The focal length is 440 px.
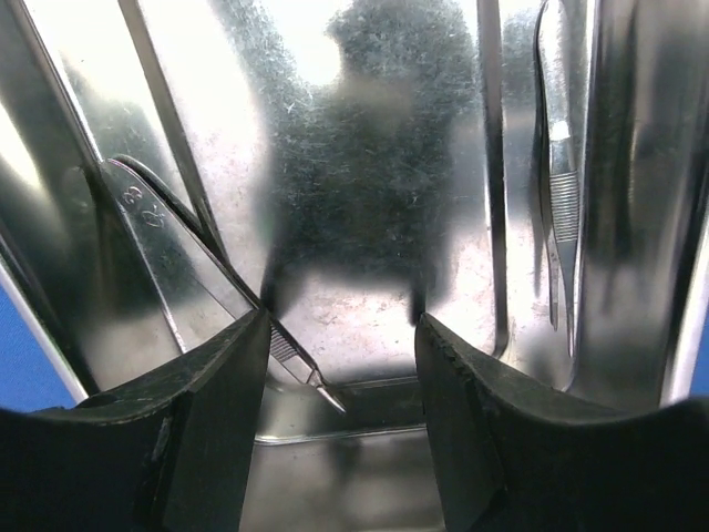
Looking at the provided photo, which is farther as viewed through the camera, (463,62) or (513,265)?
(513,265)

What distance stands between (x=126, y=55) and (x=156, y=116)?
0.02 meters

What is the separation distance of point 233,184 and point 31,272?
0.186 feet

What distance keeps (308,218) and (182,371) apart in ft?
0.20

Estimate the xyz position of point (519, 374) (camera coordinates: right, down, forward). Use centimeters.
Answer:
(3.7, 2.3, 9.3)

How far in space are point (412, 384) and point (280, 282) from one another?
65 millimetres

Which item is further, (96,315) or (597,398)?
(597,398)

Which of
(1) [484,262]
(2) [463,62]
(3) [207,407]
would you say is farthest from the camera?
(1) [484,262]

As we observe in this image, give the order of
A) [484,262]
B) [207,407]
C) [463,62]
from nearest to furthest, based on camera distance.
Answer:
[207,407] < [463,62] < [484,262]

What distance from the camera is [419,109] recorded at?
119 mm

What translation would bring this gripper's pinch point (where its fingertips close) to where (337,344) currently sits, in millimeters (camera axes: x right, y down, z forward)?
(-1, 8, 8)

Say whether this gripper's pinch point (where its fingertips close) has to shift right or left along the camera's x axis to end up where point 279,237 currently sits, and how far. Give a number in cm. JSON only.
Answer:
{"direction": "left", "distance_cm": 1.9}

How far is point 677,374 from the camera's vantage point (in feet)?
0.34

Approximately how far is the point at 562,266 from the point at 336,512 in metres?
0.12

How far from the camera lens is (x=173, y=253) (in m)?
0.14

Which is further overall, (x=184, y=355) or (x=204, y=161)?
(x=204, y=161)

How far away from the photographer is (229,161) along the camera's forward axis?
128mm

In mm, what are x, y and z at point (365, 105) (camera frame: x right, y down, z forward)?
(5, -45, 119)

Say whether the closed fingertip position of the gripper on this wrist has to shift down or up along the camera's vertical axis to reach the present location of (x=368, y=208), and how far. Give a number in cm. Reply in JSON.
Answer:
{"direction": "up", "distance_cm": 3.7}

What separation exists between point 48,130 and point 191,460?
9.7cm

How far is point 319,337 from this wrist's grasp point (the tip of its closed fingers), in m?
0.01

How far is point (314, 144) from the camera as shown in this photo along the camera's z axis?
0.12 metres

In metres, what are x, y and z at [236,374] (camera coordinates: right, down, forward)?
(-0.027, 0.026, 0.107)

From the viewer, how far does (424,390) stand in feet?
0.42

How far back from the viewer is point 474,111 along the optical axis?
0.12 metres

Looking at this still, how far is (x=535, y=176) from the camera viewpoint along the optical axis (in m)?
0.13

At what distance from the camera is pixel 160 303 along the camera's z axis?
0.499 feet
